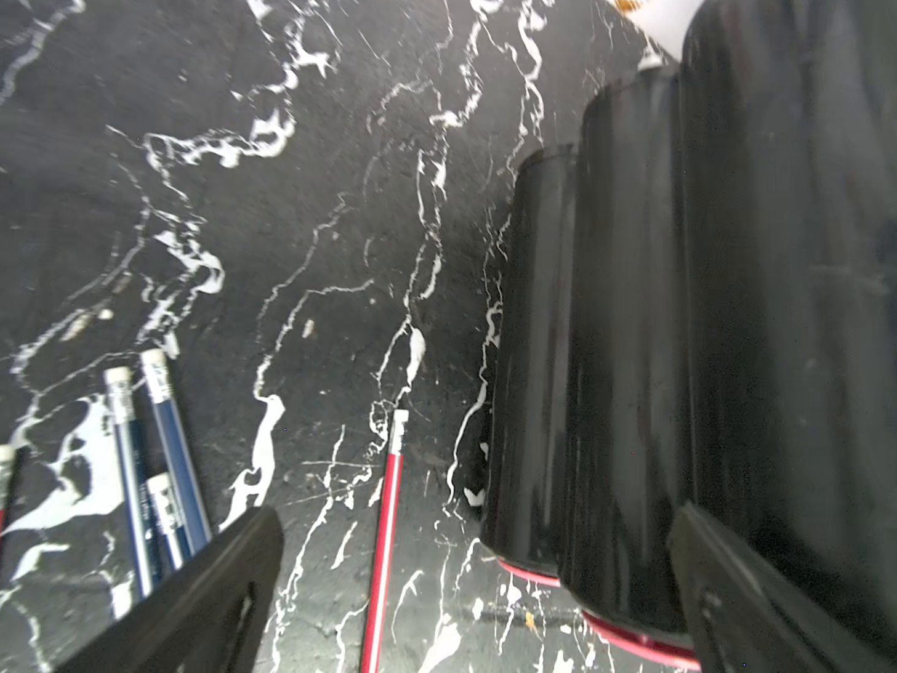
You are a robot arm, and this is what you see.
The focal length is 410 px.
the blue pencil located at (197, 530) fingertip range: 4.9 inches
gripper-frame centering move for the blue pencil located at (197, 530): 4.2 inches to the left, 2.2 inches down
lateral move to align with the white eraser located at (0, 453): 6.2 inches to the left
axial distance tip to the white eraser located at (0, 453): 1.5 inches
